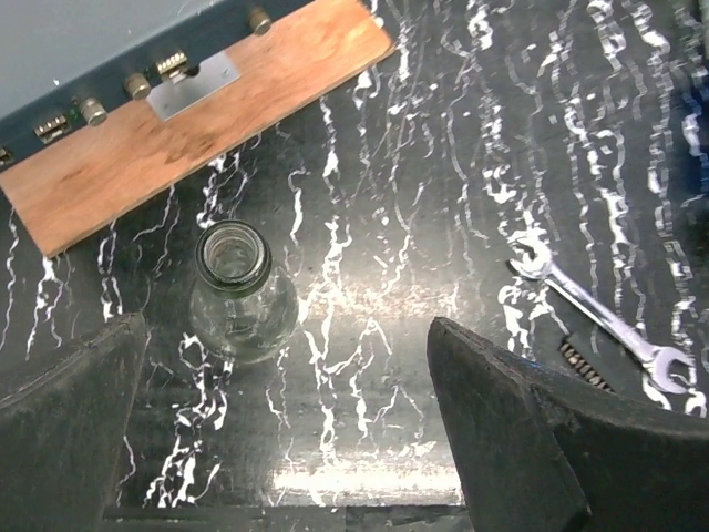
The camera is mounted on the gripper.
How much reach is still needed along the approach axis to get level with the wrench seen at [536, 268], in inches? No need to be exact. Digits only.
10

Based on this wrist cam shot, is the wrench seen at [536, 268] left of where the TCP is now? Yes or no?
no

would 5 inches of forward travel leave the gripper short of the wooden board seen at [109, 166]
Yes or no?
yes

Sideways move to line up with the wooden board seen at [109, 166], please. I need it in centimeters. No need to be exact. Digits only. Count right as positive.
-18

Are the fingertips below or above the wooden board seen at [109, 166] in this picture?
below

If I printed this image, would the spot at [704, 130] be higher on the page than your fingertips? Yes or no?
yes

